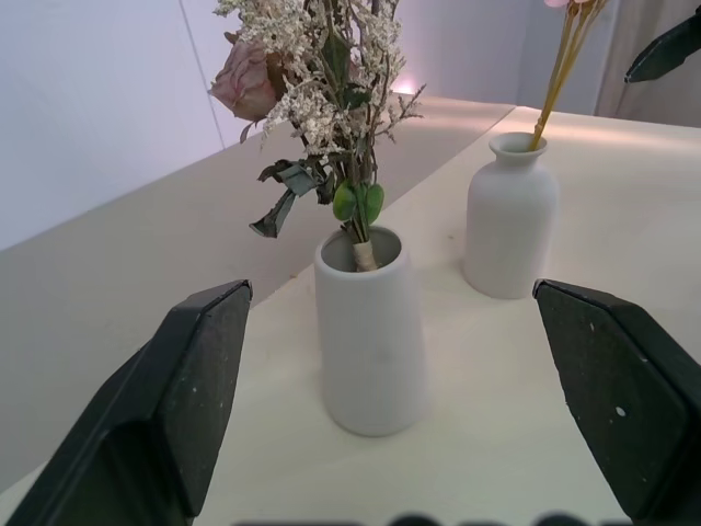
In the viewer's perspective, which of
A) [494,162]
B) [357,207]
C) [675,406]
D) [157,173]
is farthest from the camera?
[157,173]

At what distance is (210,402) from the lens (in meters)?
0.075

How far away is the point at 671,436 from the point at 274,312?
0.377 metres

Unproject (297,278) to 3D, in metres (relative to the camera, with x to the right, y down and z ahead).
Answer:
(-0.057, 0.014, 0.456)

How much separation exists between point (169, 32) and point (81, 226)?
31.7 centimetres

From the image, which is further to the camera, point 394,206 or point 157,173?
point 157,173

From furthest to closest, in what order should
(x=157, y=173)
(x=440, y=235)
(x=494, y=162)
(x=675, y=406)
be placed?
(x=157, y=173), (x=440, y=235), (x=494, y=162), (x=675, y=406)

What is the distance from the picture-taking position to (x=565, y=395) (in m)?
0.092

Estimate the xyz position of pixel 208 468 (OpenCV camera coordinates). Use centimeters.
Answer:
(-2.4, 3.5, 7.4)

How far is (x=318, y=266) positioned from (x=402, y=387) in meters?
0.101

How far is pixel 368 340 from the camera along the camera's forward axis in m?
0.255

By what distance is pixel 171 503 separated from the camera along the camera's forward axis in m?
0.067

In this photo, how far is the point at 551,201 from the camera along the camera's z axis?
35.0 centimetres

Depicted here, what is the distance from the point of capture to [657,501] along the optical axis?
0.213ft

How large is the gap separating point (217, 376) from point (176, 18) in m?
0.730

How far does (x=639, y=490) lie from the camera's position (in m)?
0.068

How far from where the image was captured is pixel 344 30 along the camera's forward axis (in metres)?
0.199

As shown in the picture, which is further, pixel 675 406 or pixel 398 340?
pixel 398 340

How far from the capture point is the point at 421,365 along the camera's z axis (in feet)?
0.954

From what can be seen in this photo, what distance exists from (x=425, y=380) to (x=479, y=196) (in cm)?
15.9

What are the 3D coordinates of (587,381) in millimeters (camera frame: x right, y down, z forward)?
(46, 23, 83)

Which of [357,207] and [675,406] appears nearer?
[675,406]

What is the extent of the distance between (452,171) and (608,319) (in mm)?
572
